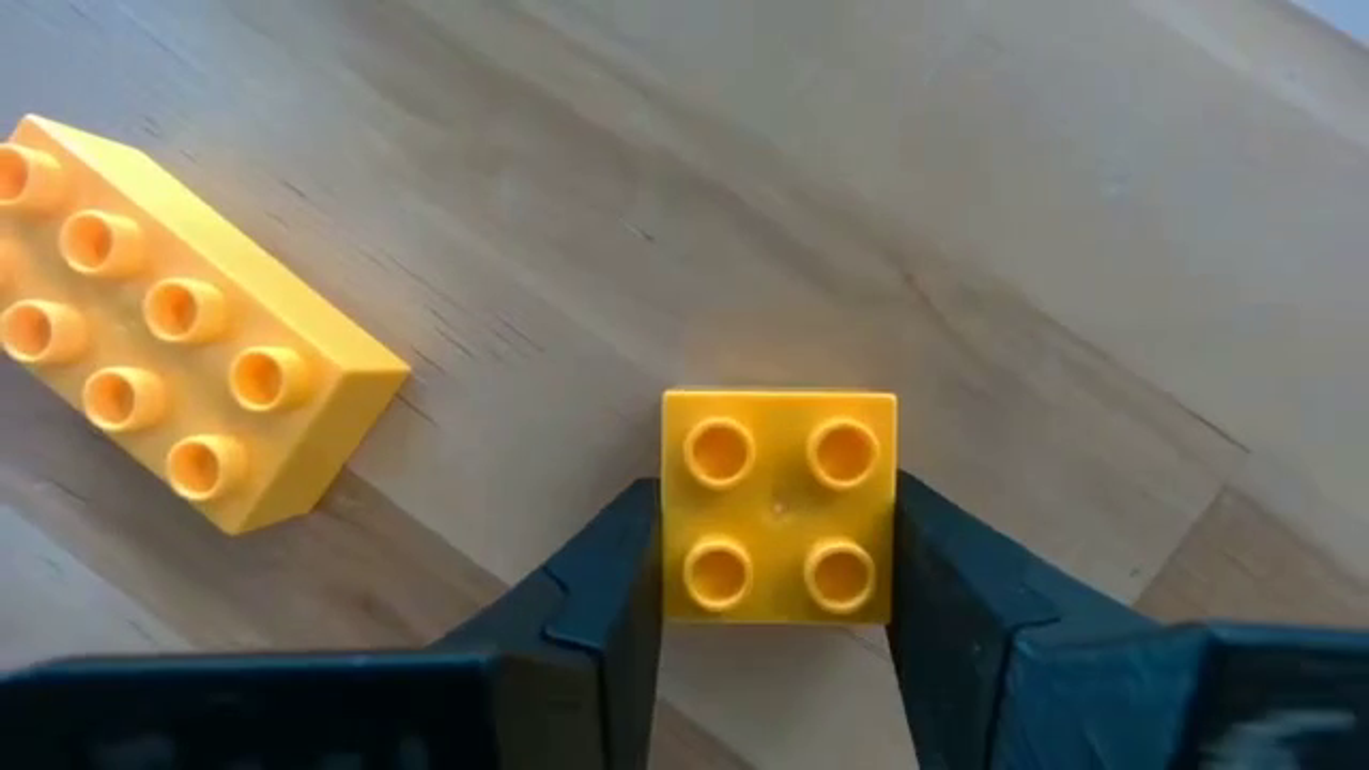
the small yellow block at column 777, row 456 span across:
3.1 centimetres
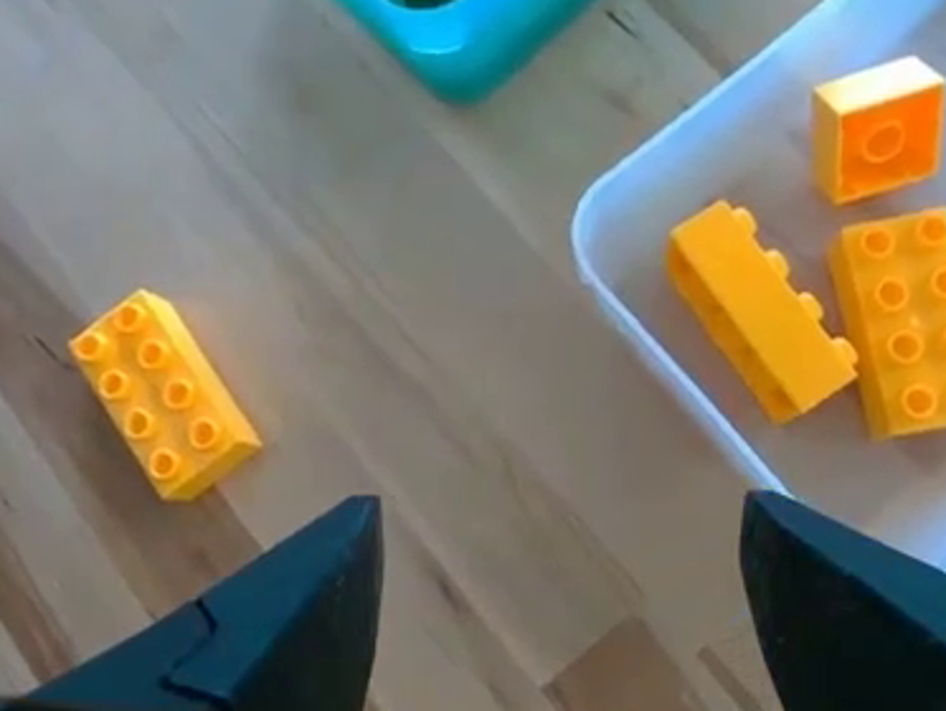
the studded orange block at column 158, row 384 span across:
3.4 centimetres
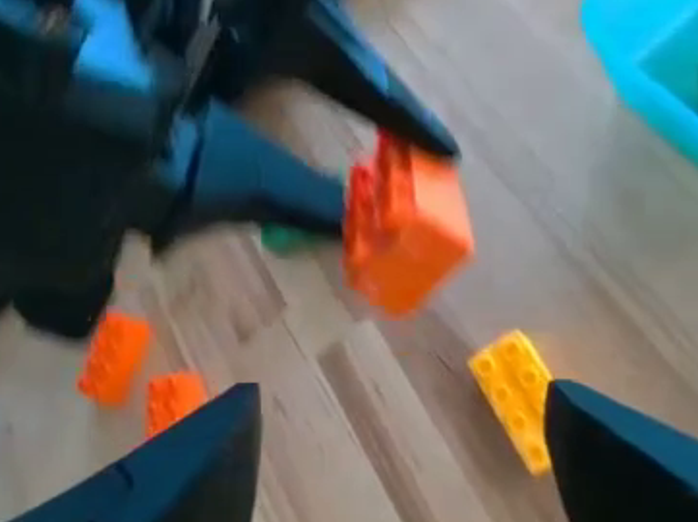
the orange block at column 120, row 337 span across:
3.6 centimetres
